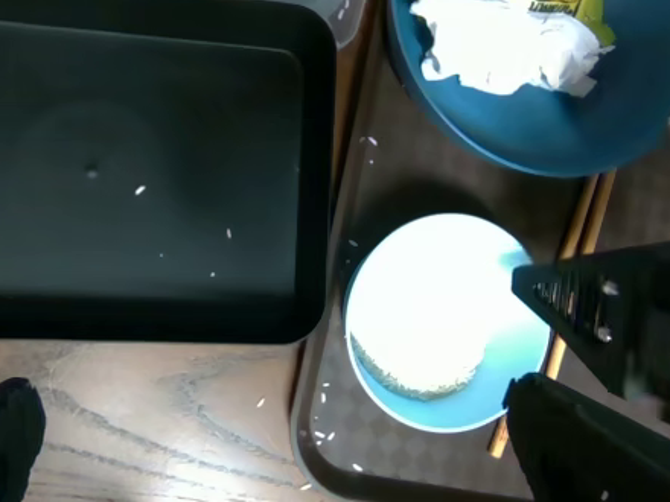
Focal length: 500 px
[request] Which half of the photo would you search to find the crumpled white tissue at (495, 38), right or left?
[reply] right
[request] Panning which way, left or right, would bring the crumpled white tissue at (495, 38) through the centre of the view before it exits?
[reply] right
